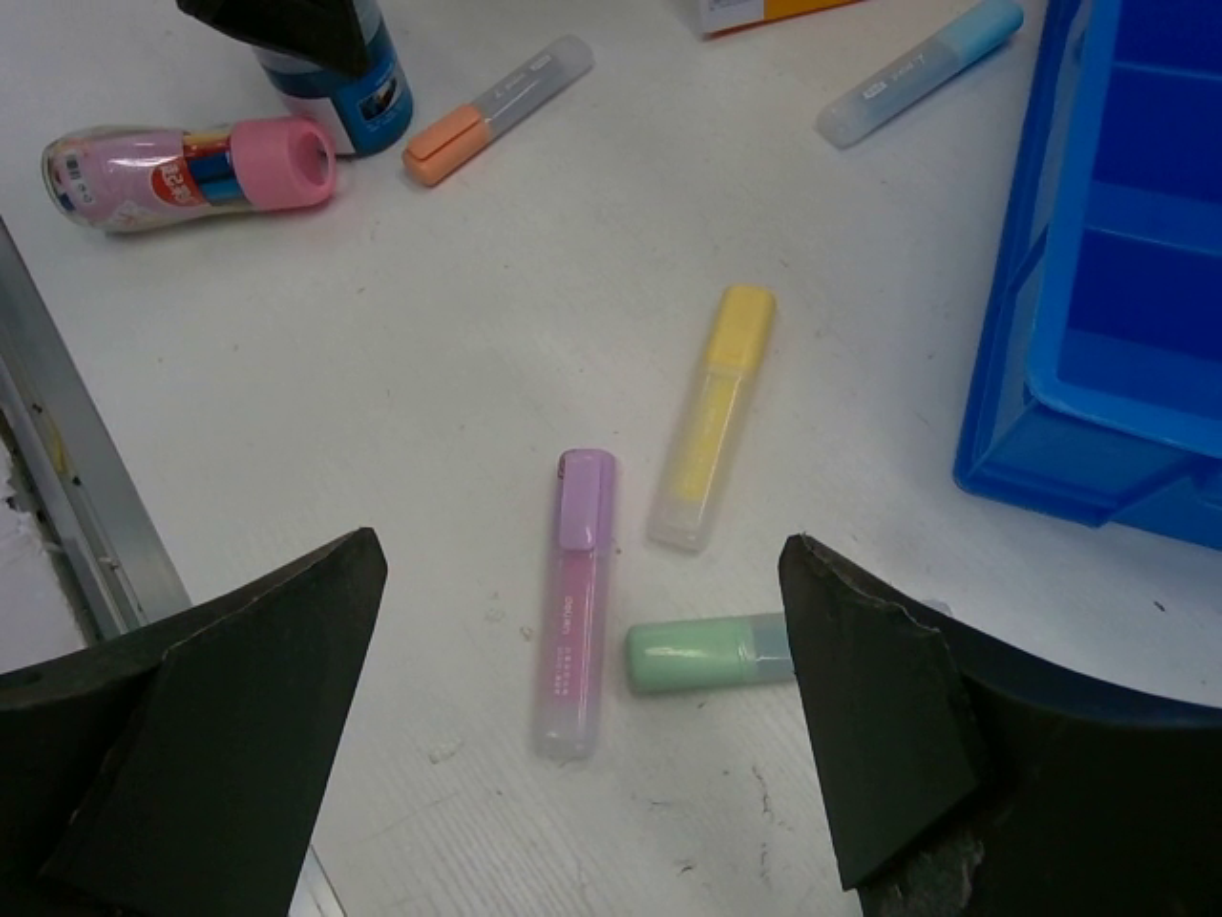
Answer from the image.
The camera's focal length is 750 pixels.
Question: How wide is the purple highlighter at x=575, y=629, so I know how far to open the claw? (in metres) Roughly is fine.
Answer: 0.02

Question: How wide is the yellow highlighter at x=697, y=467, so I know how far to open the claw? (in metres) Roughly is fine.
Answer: 0.02

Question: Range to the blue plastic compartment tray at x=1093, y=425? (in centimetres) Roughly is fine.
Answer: 22

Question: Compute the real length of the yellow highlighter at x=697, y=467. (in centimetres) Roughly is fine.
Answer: 12

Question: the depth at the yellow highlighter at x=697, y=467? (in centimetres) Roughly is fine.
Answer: 30

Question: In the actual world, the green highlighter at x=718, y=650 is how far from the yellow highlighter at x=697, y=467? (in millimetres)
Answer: 72

